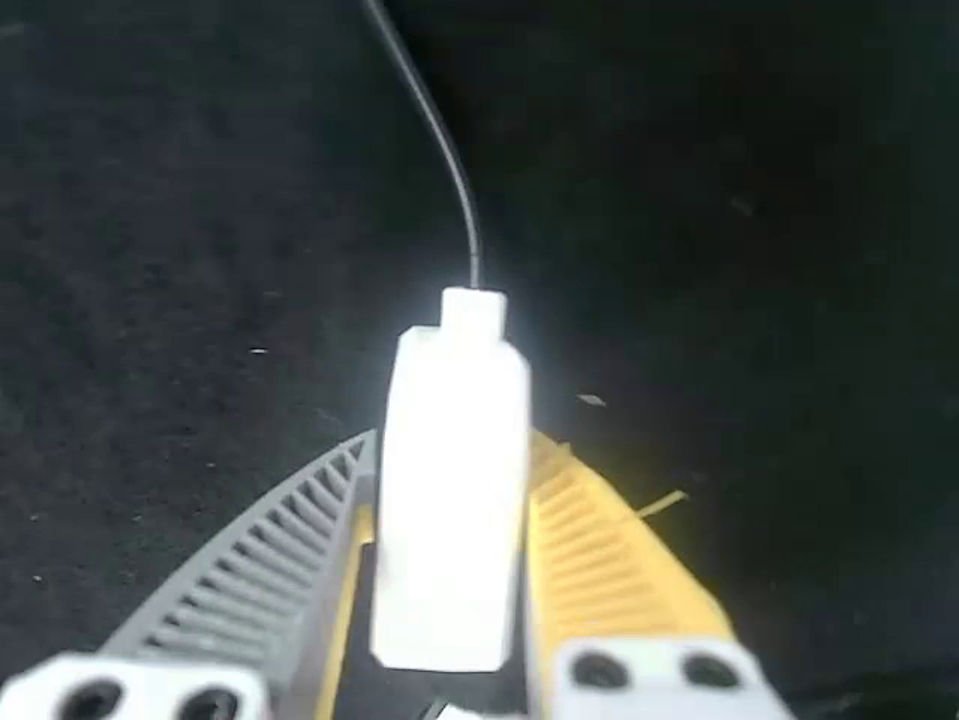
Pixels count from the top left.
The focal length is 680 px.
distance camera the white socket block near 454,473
Roughly 104 mm.
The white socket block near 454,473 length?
Roughly 61 mm.
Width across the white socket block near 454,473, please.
Roughly 22 mm.
